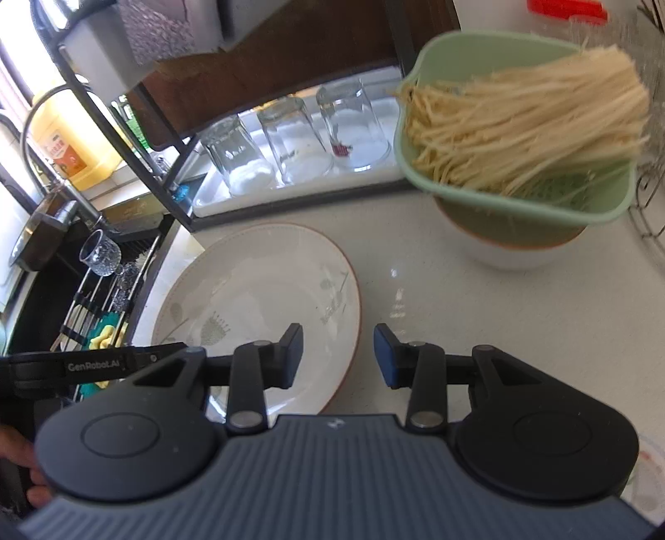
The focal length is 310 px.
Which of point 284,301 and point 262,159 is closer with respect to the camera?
point 284,301

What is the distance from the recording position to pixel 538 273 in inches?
7.70

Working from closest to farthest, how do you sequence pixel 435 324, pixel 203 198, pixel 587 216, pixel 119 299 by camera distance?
1. pixel 587 216
2. pixel 435 324
3. pixel 203 198
4. pixel 119 299

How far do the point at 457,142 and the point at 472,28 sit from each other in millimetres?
238

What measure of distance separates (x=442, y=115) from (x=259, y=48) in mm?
212

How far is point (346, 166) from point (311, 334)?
0.177m

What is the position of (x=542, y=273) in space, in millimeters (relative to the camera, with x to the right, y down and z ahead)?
(157, 15, 194)

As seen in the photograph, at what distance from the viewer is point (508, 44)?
14.7 centimetres

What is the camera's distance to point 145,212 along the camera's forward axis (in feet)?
1.471

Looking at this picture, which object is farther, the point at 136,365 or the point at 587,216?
the point at 136,365

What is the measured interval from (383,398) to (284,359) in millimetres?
123

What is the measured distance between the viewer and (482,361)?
0.253ft

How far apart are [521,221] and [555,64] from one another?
9.5cm

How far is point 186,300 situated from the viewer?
256mm

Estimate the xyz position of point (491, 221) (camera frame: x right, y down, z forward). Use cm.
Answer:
(8.5, -1.9, 15.2)

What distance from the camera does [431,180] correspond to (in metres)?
0.161

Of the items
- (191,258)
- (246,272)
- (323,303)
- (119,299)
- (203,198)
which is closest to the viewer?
(323,303)

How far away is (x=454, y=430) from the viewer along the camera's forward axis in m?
0.052

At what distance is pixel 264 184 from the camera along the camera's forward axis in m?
0.347

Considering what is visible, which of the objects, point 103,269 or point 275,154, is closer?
point 275,154

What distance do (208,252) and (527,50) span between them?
0.309 metres

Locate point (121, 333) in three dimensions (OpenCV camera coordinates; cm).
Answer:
(-28.5, 10.5, 32.4)

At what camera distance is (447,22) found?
0.210 m
